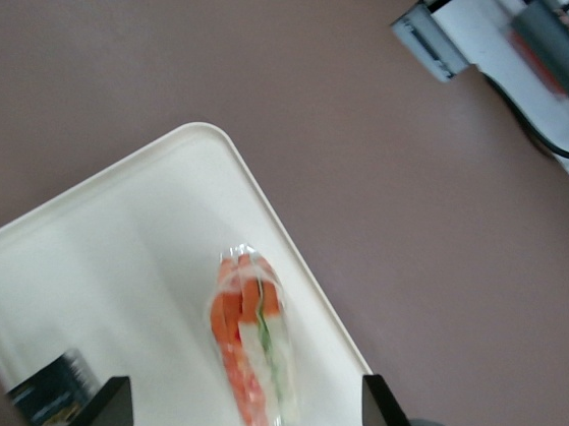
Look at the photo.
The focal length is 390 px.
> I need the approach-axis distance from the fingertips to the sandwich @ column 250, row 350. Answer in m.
Measured along the approach axis, the fingertips are short of the sandwich @ column 250, row 350 by 0.101 meters.
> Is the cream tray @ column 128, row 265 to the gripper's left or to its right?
With the gripper as reference, the cream tray @ column 128, row 265 sits to the left.
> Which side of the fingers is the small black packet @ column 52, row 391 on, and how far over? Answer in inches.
The side-to-side move that centers the gripper on the small black packet @ column 52, row 391 is 6.6 inches left.
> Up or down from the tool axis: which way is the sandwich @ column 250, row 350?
In the end effector's frame, pointing straight at the sandwich @ column 250, row 350 requires the gripper to move down.
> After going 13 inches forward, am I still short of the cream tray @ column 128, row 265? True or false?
false
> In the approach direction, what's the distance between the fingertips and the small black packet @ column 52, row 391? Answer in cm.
Looking down the gripper's axis, the fingertips are behind the small black packet @ column 52, row 391 by 14.1 centimeters.
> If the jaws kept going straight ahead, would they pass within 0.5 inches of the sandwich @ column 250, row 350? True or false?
false
